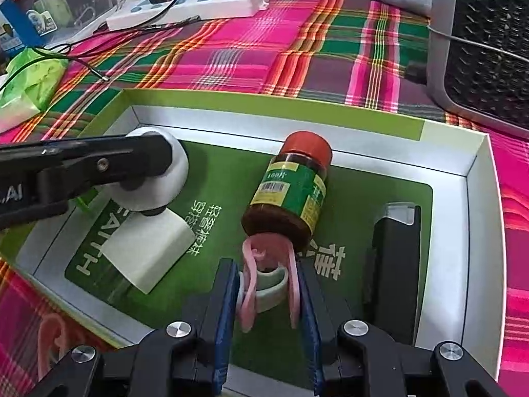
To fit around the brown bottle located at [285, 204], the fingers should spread three centimetres.
